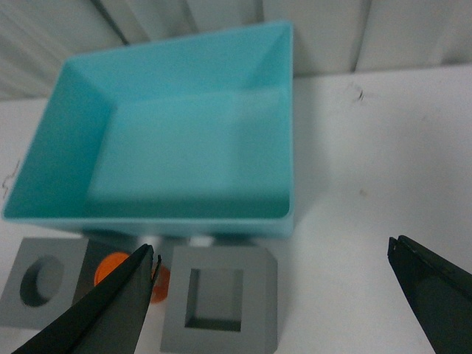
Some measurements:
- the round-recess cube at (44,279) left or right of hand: Left
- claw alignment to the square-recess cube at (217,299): Left: 1.0 inches; down: 6.1 inches
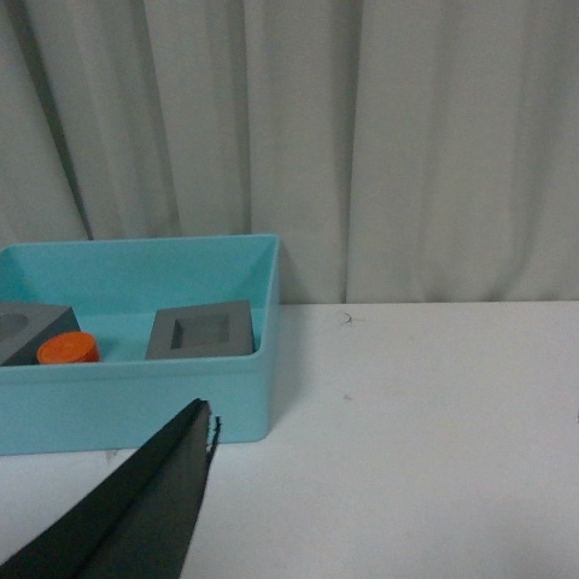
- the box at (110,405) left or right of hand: Left
